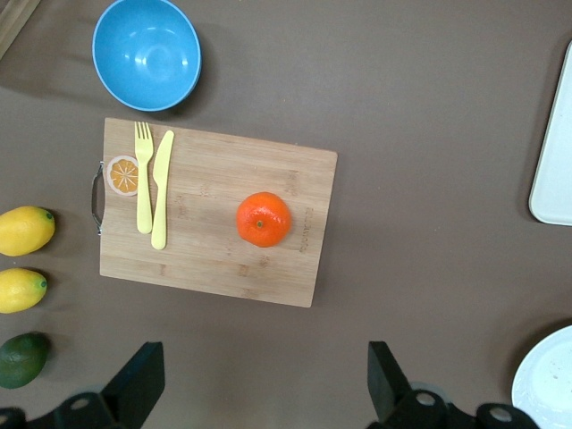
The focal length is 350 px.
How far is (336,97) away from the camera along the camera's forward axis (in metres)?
0.47

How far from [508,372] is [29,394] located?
0.79 m

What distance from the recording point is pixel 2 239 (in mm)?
465

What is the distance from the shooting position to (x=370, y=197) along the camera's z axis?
1.647 ft

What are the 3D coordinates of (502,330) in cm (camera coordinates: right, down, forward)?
(33.6, 17.6, 53.9)

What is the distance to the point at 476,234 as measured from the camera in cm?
50.9

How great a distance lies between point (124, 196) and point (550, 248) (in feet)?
2.06

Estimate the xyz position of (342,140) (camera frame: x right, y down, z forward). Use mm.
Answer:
(76, -109, 487)

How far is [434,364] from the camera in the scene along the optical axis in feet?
1.81

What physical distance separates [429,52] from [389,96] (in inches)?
3.02

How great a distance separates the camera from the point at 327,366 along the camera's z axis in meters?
0.56

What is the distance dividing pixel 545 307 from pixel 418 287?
0.20m

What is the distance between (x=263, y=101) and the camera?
0.48 meters

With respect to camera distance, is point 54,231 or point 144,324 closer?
point 54,231

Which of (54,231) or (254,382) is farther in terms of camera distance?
(254,382)

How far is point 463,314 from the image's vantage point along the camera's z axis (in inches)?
21.04

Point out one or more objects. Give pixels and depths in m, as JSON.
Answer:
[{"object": "orange", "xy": [264, 219], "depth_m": 0.442}]

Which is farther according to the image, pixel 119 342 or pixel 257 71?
pixel 119 342
